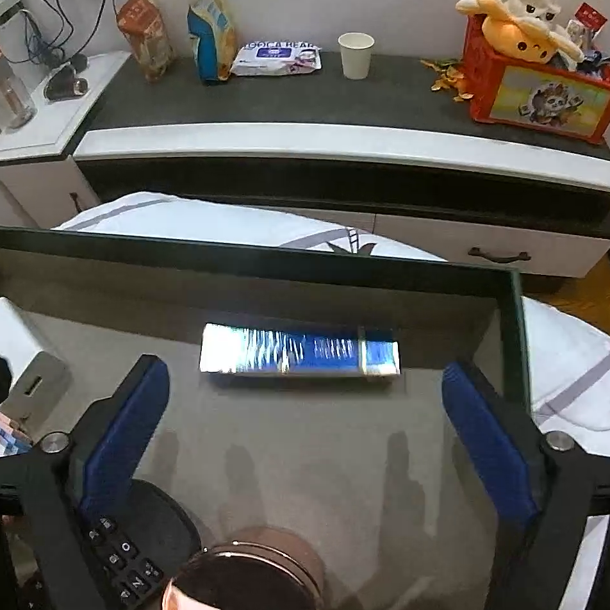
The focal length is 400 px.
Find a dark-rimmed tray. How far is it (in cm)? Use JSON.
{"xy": [214, 252], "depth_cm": 14.0}
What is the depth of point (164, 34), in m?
0.807
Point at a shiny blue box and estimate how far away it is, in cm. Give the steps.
Position in the image: (297, 349)
Edge pixels: (200, 348), (399, 357)
Apparent size = √((399 - 200)² + (357 - 348)²) = 199 px
Actual size ≈ 8.1 cm
Distance from the camera = focal length × actual size / apparent size = 400 × 8.1 / 199 = 16.3 cm
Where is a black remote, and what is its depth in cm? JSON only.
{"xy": [118, 555], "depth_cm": 10.7}
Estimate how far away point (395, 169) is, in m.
0.681
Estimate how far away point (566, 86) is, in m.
0.581
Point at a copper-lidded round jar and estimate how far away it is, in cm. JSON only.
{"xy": [247, 593], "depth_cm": 7.7}
